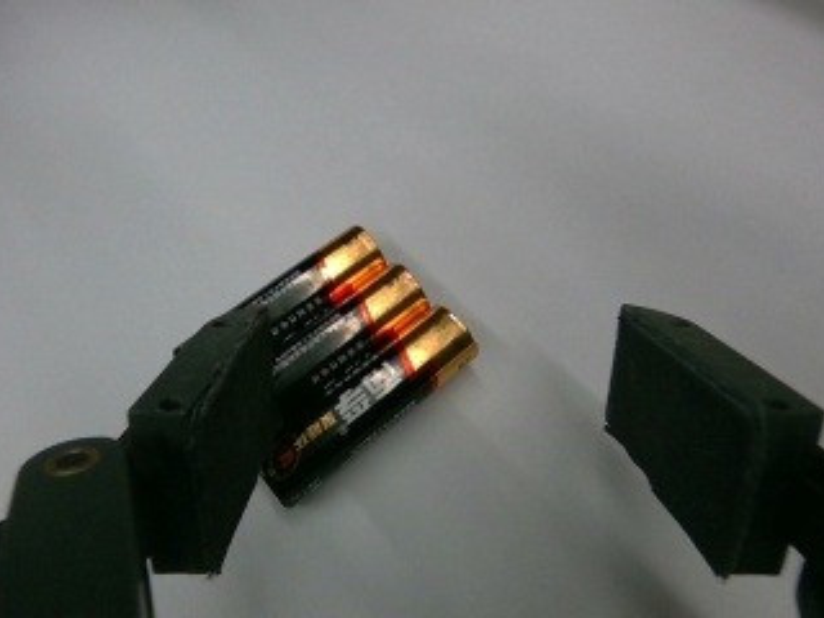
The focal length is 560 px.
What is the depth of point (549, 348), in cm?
12.3
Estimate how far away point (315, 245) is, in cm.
14.0
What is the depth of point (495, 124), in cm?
15.6
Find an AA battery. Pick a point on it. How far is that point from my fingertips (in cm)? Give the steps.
Where the fingertips would meet: at (437, 341), depth ≈ 11.2 cm
AA battery: at (328, 359), depth ≈ 11.5 cm
Ahead = object depth − fingertip depth = 11.5 − 11.2 = 0.3 cm
Right of the fingertips ≈ -2.2 cm
Down from the fingertips ≈ 0.4 cm
Total distance = √(ahead² + right² + down²) = √(0.3² + (-2.2)² + 0.4²) = 2.3 cm
